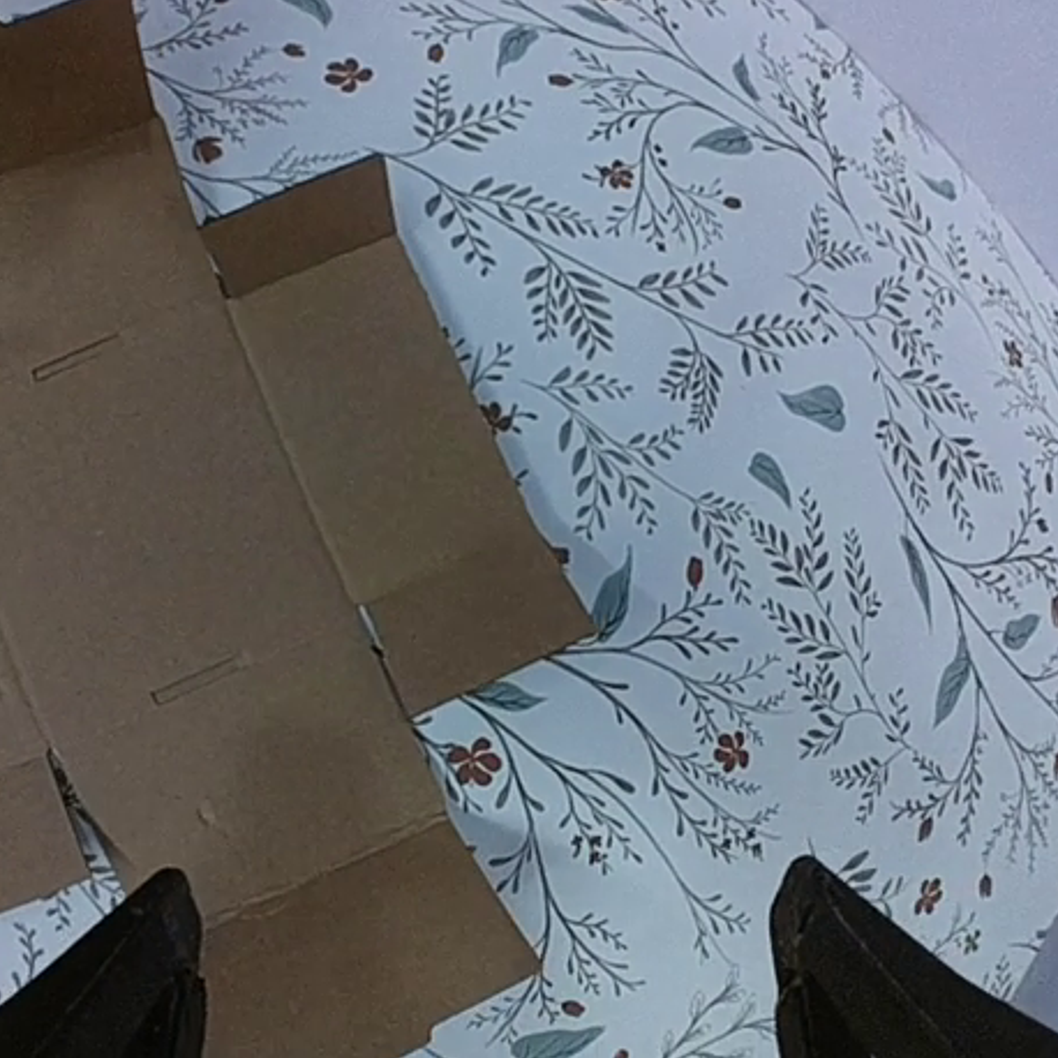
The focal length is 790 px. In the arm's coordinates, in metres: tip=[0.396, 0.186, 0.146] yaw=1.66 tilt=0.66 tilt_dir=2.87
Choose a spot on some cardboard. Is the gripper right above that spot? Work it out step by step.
Cardboard: at (192, 534)
Where the gripper would land: (365, 769)
Gap right in the picture ≈ -0.051 m
Gap up in the picture ≈ 0.069 m
Picture right, in the arm's axes = (cos(yaw), sin(yaw)) = (cos(1.66), sin(1.66)) = (-0.089, 0.996)
Picture up, in the arm's axes = (-sin(yaw), cos(yaw)) = (-0.996, -0.089)
Move = gap right · picture right + gap up · picture up = -0.051 · (-0.089, 0.996) + 0.069 · (-0.996, -0.089) = (-0.064, -0.057) m
Goal = tip + move = (0.396, 0.186) + (-0.064, -0.057) = (0.332, 0.129) m
Distance to move = √((-0.064)² + (-0.057)²) = 0.086 m
Lined up (within 0.02 m)? 0.086 ≥ 0.02, so no
